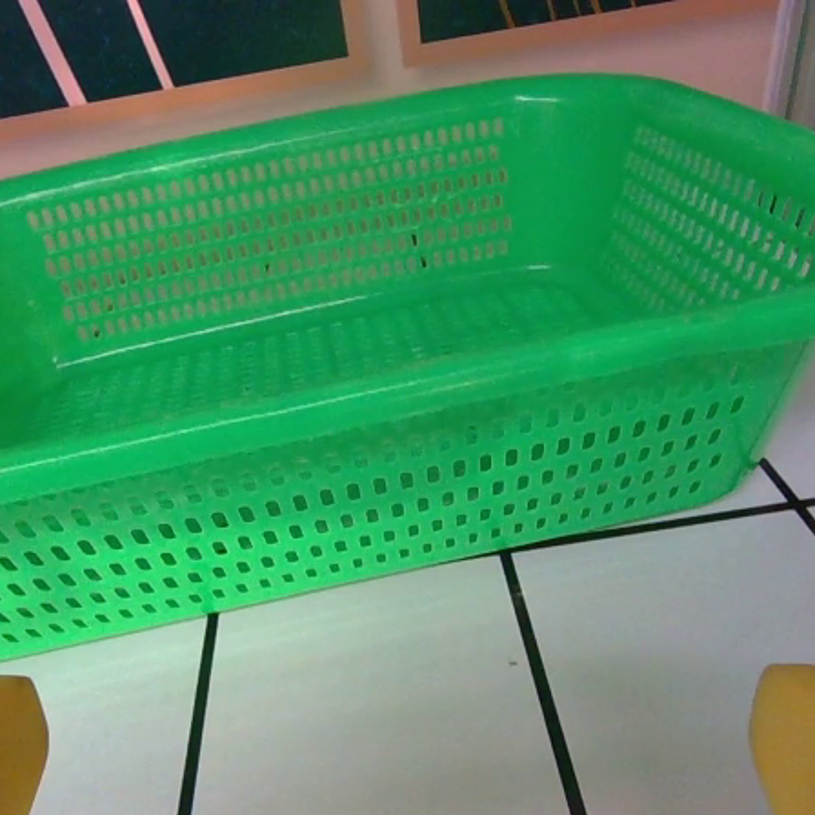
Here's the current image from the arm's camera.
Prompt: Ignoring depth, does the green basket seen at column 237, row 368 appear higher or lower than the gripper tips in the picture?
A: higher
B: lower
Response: A

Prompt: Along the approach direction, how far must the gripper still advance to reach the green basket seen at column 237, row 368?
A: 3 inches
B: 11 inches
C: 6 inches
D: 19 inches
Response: B

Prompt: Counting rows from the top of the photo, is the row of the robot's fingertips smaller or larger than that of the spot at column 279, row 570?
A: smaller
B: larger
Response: B

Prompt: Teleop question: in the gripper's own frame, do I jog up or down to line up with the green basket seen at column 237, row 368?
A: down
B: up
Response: A

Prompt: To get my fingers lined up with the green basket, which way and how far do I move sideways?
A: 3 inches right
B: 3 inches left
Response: B

